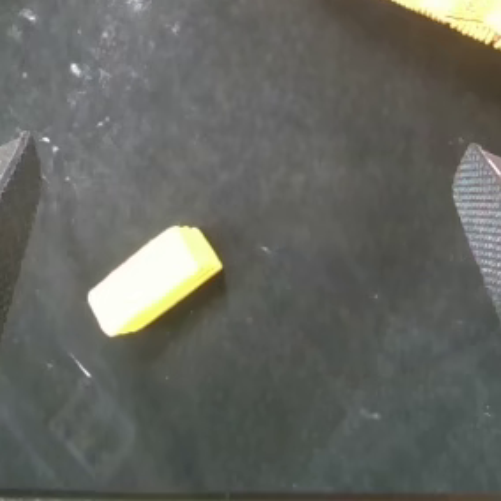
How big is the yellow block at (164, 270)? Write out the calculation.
Physical span ≈ 7.1 cm
Edge pixels: (97, 320), (205, 241)
Span in pixels = √((205 - 97)² + (320 - 241)²) = 134 px
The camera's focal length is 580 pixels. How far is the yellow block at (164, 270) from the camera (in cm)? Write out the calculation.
Depth = focal length × physical span / span in pixels = 580 × 7.1 / 134 = 30.7 cm
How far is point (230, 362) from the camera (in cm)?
30.6
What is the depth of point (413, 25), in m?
0.288
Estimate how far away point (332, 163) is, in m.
0.296
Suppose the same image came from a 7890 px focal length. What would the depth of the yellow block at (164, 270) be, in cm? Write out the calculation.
Depth = focal length × physical span / span in pixels = 7890 × 7.1 / 134 = 418.1 cm
